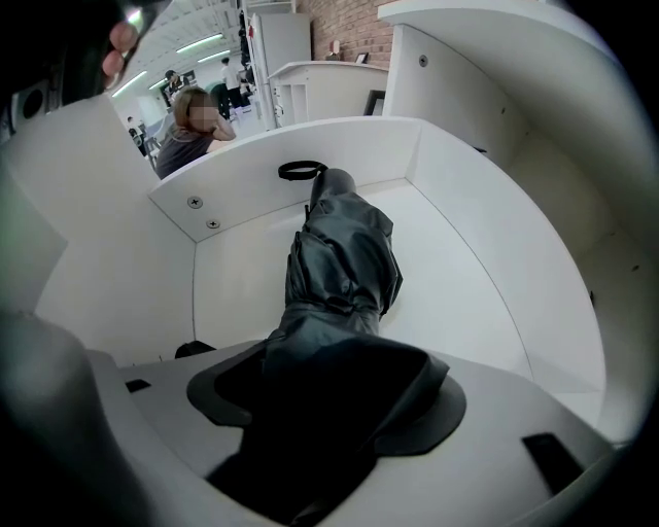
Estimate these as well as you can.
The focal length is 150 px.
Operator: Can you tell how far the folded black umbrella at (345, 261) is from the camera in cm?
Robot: 10.4 centimetres
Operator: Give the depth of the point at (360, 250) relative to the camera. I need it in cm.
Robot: 10.6 centimetres
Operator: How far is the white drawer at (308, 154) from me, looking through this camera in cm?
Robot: 12.3 centimetres
